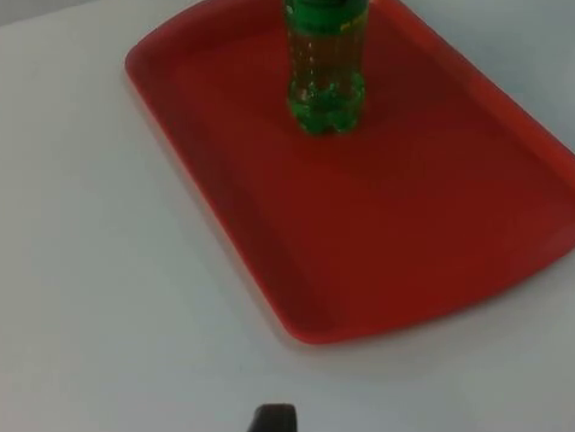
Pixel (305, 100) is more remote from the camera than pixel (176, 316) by 9.7 cm.
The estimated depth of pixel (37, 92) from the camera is 63.9 cm.
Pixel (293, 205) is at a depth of 53.6 cm.
